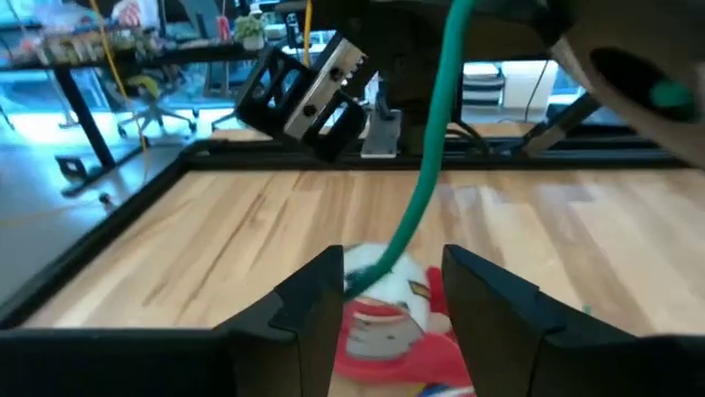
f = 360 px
Would you say point (485, 102) is behind the red tape dispenser at (384, 330), depth-wise, from the camera's view? True or false?
true
Would you say point (208, 137) is behind point (497, 276), depth-wise, from the camera's view? True or false?
true
Would you say point (240, 65) is behind point (342, 228), depth-wise, from the camera's view? True or false?
true
Would you say point (632, 291) is behind point (154, 150), depth-wise, from the camera's view? True or false?
false
Could you tell me how far apart point (208, 137) and the red tape dispenser at (384, 330) really are, in millimeters? A rough figure will do. Tell me briefly.
Straight line: 556 millimeters.
Length of the straight line joining point (240, 65) and point (497, 276), in millimeters? A rough figure will do. Tell me briefly.
That's roughly 3078 millimeters.
